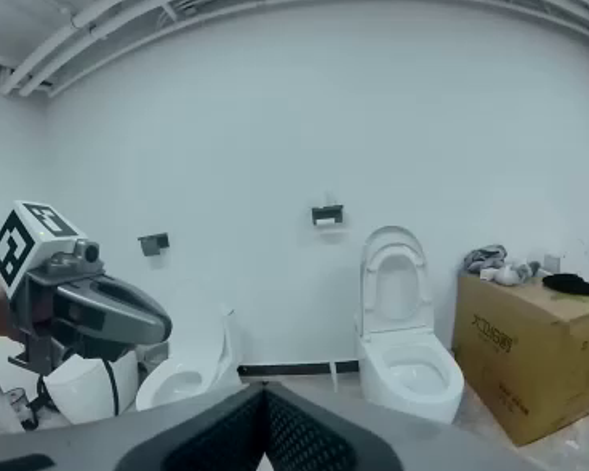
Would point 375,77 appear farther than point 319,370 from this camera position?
No

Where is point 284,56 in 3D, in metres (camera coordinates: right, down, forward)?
(-0.041, -1.164, 1.418)

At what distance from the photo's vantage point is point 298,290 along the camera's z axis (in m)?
1.531

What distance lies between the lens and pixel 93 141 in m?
1.530

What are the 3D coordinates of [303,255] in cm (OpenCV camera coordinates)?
(5.6, 12.4, 151.4)

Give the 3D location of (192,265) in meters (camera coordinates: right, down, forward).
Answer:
(-0.699, 0.196, 1.559)

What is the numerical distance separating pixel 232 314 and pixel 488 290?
1.473 m

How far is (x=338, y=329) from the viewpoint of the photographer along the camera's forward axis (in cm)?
153.8

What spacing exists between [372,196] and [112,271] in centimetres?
198.8

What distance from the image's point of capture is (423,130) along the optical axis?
4.636 feet

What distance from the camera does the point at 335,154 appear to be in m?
1.455

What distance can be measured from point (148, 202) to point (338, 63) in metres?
1.581

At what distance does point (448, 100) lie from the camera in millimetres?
1387

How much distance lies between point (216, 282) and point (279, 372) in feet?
2.661

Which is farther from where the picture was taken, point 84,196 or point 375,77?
point 84,196

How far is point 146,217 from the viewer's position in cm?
155.0

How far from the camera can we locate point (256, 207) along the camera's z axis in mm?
1504

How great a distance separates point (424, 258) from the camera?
1228 millimetres

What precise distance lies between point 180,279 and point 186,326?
45.0 centimetres

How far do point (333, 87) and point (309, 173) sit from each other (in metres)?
0.574
